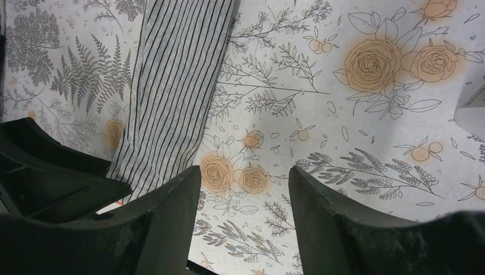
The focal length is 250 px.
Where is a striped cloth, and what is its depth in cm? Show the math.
Pixel: (186, 24)
Opposite edges: (132, 90), (208, 107)
Apparent span = sqrt((208 - 132)**2 + (107 - 90)**2) = 78 px
Real span ~ 7.8 cm
Distance = focal length * real span / apparent span = 250 * 7.8 / 78 = 25.0 cm
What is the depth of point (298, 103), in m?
0.217
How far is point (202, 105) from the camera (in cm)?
25.2
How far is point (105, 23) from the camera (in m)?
0.296
